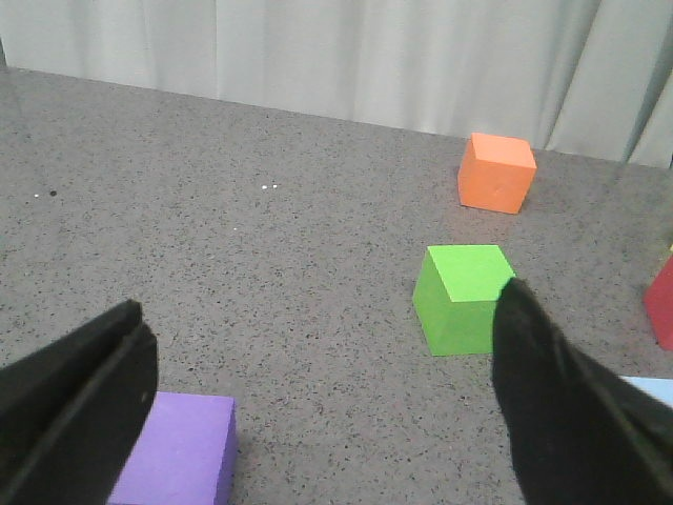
[request] Please tell me the depth of the surface at <73, 476> as seen from the camera.
Options: 5 cm | 11 cm | 3 cm | 7 cm
[reply] 7 cm
[request] how far away is the surface at <571, 357> from the camera in this shot
Options: 5 cm | 8 cm
[reply] 8 cm
[request] Find the distance between the surface at <4, 351> and the surface at <249, 239>.
Options: 11 cm | 21 cm | 40 cm
[reply] 21 cm
[request] Which is at less depth: the surface at <194, 487> or the surface at <4, 351>?
Options: the surface at <194, 487> | the surface at <4, 351>
[reply] the surface at <194, 487>
[request] Which is closest to the camera between the surface at <249, 239> and the surface at <53, 443>?
Options: the surface at <249, 239> | the surface at <53, 443>
[reply] the surface at <53, 443>
[request] What distance is the surface at <105, 381> from the camera at?
Options: 13 cm | 35 cm | 21 cm | 8 cm
[reply] 8 cm
